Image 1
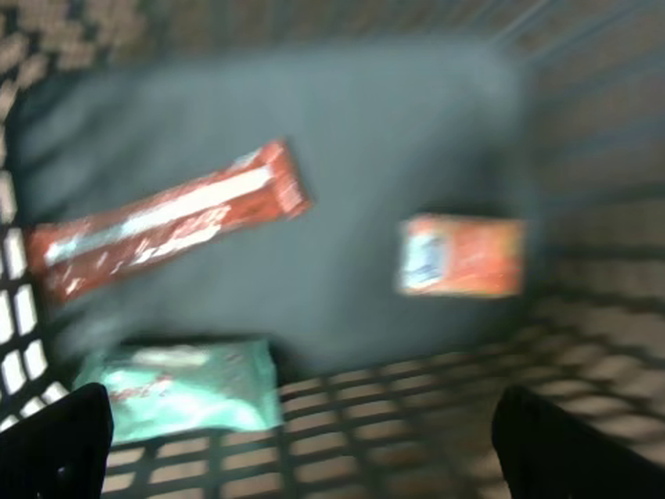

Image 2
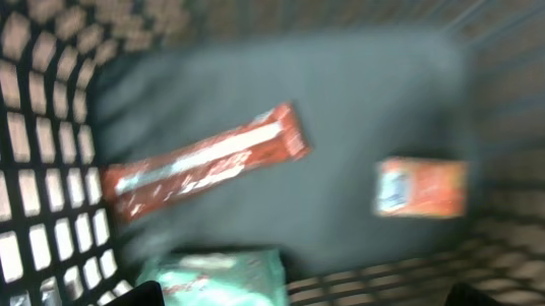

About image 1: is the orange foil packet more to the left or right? left
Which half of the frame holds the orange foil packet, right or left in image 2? left
